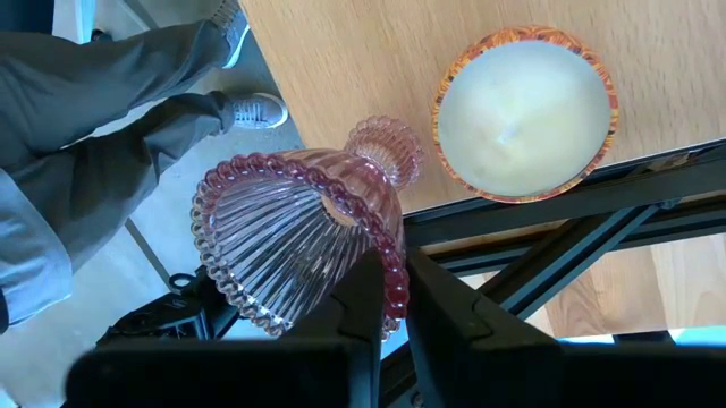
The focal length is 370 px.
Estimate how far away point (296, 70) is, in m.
0.178
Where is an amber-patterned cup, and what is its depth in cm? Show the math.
Position in the image: (517, 43)
Endpoints: (525, 26), (525, 202)
Apparent span = 202 - 26 = 176 px
Actual span ≈ 6.0 cm
Depth = focal length × actual span / apparent span = 370 × 6.0 / 176 = 12.6 cm
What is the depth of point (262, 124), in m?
1.206
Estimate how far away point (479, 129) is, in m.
0.131
